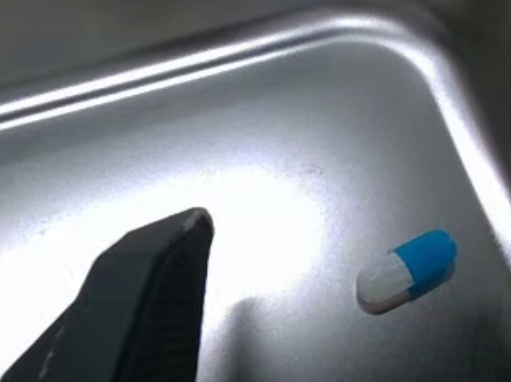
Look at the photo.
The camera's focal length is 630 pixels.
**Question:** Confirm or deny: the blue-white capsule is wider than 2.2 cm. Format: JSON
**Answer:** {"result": false}

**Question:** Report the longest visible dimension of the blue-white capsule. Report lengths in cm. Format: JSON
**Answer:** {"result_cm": 2.1}

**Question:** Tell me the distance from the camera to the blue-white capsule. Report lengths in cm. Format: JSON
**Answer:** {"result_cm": 12.0}

